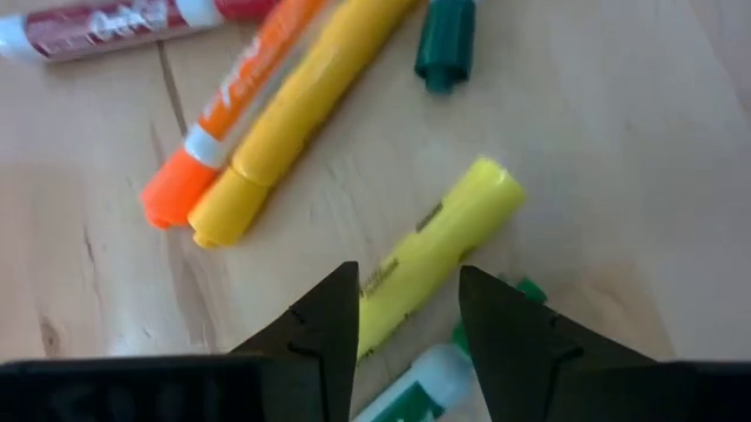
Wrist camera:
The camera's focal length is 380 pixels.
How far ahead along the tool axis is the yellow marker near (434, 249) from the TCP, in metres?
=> 0.007 m
